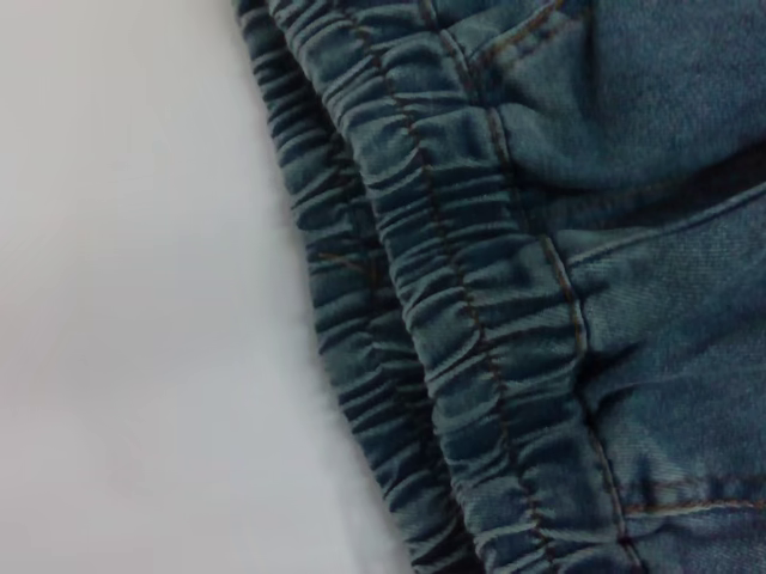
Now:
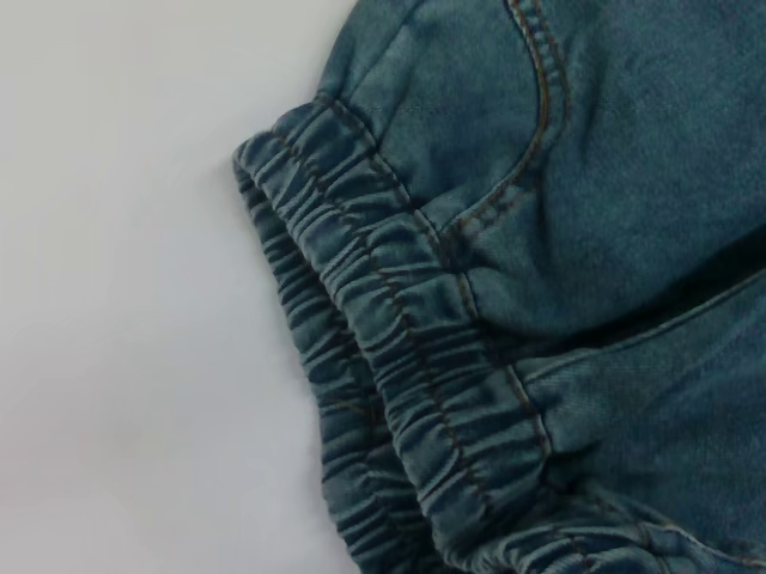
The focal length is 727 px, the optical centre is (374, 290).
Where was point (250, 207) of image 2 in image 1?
[241, 14]
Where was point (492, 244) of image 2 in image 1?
[530, 76]
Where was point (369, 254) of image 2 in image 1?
[383, 75]
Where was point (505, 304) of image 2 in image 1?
[541, 145]
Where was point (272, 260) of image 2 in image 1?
[263, 81]
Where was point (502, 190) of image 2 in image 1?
[544, 16]
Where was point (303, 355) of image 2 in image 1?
[293, 197]
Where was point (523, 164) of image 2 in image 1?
out of view
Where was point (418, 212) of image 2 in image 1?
[445, 32]
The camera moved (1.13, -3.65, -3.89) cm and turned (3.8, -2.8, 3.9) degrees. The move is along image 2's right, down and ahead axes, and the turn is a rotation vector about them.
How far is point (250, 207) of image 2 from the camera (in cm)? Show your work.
Match in image 1: (241, 14)
Lens distortion: small
Corrected for the turn = (241, 14) rotated by (-3.8, 2.8, -3.9) degrees = (264, 78)
Disparity in y = 78 - 207 = -129 px
Pixels from centre = 78 - 290 = -212 px
Depth = (focal length * move down - pixels from centre * move ahead) / disparity = (727 * (-3.65) - (-212) * (-3.89)) / (-129) = (-2653.55 - 824.68) / (-129) = -3478.23 / (-129) = 27.0 cm
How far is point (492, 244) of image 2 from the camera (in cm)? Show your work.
Match in image 1: (530, 76)
Lens distortion: small
Corrected for the turn = (530, 76) rotated by (-3.8, 2.8, -3.9) degrees = (551, 114)
Disparity in y = 114 - 244 = -130 px
Pixels from centre = 114 - 290 = -176 px
Depth = (focal length * move down - pixels from centre * move ahead) / disparity = (727 * (-3.65) - (-176) * (-3.89)) / (-130) = (-2653.55 - 684.64) / (-130) = -3338.19 / (-130) = 25.7 cm
